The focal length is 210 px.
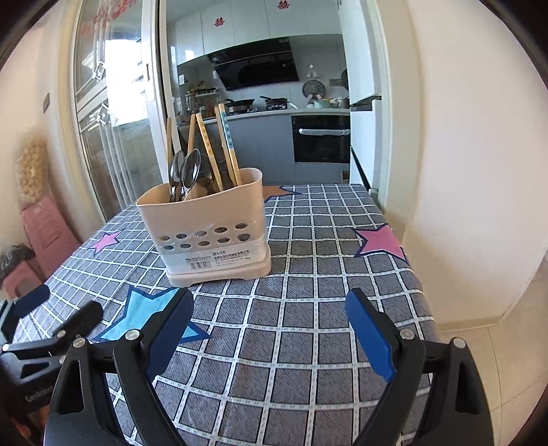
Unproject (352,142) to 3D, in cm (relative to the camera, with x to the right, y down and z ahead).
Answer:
(51.8, -56.4, 113.5)

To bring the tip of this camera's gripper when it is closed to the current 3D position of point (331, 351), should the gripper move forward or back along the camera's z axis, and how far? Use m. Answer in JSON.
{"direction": "forward", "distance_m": 0.051}

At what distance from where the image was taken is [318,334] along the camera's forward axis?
19.9 cm

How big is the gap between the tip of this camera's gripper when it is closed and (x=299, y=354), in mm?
102

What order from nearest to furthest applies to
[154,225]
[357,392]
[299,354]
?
[357,392] → [299,354] → [154,225]

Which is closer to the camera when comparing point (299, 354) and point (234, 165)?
point (299, 354)

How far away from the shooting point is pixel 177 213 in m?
0.220

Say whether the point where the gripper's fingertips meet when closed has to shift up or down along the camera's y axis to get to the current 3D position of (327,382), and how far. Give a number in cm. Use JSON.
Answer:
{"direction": "down", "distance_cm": 9.8}

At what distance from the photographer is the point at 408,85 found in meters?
0.273

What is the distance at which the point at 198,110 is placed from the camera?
2147mm

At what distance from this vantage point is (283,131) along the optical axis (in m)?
1.781

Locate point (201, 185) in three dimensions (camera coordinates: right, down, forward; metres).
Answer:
(-0.092, -0.068, 0.279)

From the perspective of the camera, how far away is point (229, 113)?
2.004 meters

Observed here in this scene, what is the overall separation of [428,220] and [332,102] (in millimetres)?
1808

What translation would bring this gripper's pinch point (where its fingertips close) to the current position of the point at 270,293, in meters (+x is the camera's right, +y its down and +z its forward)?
(0.002, 0.037, 0.127)

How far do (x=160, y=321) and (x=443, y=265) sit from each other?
0.609 meters

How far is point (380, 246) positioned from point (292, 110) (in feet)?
5.769

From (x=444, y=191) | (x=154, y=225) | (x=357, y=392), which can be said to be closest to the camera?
(x=357, y=392)

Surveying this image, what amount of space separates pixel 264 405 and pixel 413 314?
0.186 meters

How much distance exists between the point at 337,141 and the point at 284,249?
172.6cm

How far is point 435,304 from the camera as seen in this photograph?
1.646ft

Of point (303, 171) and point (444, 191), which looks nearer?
point (444, 191)

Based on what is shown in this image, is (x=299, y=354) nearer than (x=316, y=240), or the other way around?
(x=299, y=354)

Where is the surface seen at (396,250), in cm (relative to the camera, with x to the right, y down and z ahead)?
(20.0, 2.6, 28.6)

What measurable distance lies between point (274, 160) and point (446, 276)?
180.3cm

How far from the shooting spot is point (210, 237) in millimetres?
244

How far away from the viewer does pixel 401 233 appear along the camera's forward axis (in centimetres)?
45.6
